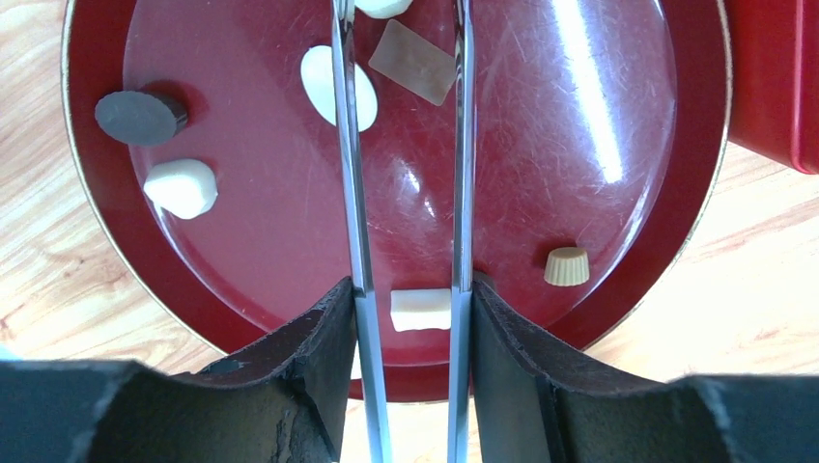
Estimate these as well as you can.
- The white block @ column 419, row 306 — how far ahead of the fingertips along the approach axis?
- approximately 42mm
